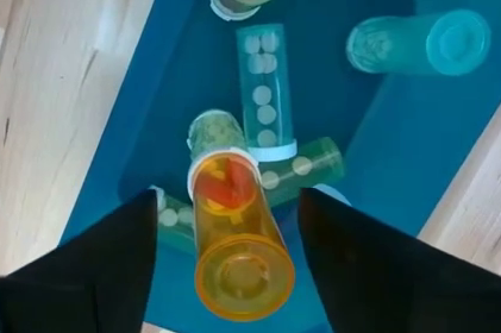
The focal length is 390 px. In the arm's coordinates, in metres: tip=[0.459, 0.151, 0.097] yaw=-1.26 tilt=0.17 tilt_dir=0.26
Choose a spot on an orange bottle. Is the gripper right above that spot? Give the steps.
Orange bottle: pixel (237, 232)
Spot straight below the gripper: (232, 206)
Offset right in the image: about -0.001 m
Offset up in the image: about 0.003 m
Image right, in the arm's axes = (cos(yaw), sin(yaw)) = (cos(-1.26), sin(-1.26)) = (0.306, -0.952)
Image up, in the arm's axes = (-sin(yaw), cos(yaw)) = (0.952, 0.306)
Move = offset right * image right + offset up * image up = -0.001 * (0.306, -0.952) + 0.003 * (0.952, 0.306) = (0.003, 0.002) m
Goal = tip + move = (0.459, 0.151) + (0.003, 0.002) = (0.462, 0.153) m
Distance to move = sqrt(0.003^2 + 0.002^2) = 0.004 m
Lined up (within 0.02 m)? 0.004 < 0.02, so yes
